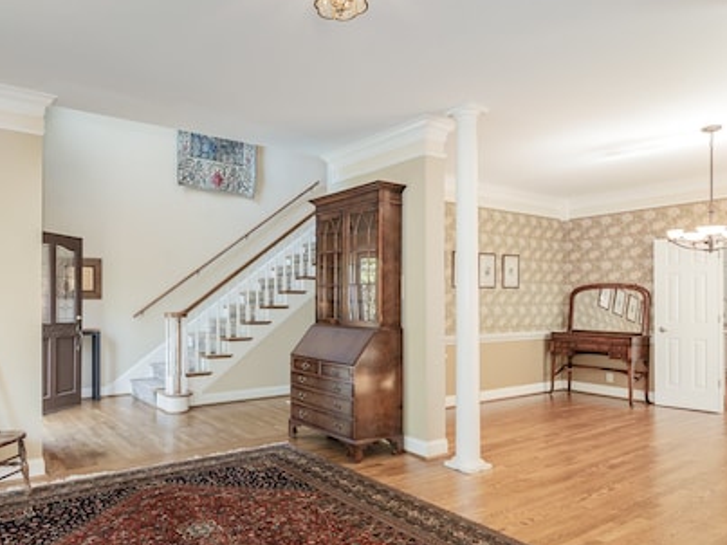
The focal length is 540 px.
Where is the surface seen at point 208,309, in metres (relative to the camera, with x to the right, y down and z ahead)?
(-1.90, 0.46, 6.33)

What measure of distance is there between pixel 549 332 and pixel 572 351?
1.41ft

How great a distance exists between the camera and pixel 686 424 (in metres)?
5.79

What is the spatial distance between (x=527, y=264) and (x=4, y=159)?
628cm

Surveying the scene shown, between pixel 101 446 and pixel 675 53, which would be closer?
pixel 675 53

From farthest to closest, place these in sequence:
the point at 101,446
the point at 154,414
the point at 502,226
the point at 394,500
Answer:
1. the point at 502,226
2. the point at 154,414
3. the point at 101,446
4. the point at 394,500

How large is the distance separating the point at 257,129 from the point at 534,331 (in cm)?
492

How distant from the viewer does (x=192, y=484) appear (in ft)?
11.1

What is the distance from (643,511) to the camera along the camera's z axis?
3367 mm

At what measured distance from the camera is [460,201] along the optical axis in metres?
4.28

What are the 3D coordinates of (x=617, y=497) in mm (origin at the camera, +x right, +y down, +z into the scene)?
(1620, 1461, 3594)

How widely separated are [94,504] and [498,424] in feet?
12.9

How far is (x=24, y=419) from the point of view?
3469mm

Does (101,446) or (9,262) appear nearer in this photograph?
(9,262)

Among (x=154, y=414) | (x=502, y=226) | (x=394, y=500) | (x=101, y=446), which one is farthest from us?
(x=502, y=226)

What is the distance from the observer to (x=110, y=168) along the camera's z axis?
665cm

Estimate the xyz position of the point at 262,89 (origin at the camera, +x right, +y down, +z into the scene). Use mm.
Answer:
(-715, -1258, 3732)

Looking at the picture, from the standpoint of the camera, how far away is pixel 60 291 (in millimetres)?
5909

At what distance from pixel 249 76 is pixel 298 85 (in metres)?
0.35

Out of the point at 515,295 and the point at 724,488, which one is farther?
the point at 515,295

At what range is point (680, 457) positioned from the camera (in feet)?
15.1

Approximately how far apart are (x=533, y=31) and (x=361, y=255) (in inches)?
84.8

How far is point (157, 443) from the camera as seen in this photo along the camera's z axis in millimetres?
4385
